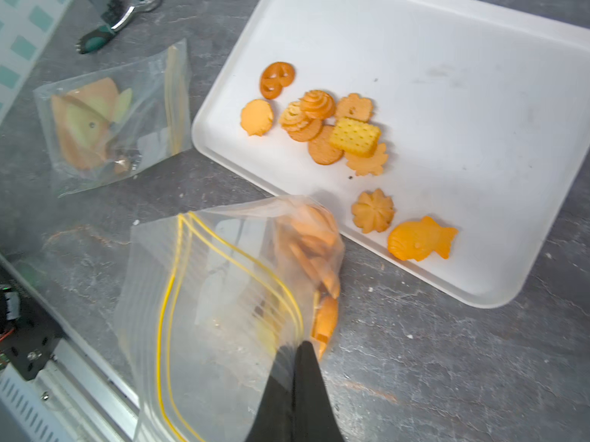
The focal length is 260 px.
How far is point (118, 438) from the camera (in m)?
0.297
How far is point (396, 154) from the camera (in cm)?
27.8
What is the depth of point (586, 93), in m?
0.245
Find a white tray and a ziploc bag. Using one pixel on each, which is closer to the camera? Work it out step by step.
White tray: pixel (491, 86), depth ~ 26.7 cm
Ziploc bag: pixel (115, 114), depth ~ 37.1 cm
Depths: 26.7 < 37.1
Closer to the camera: white tray
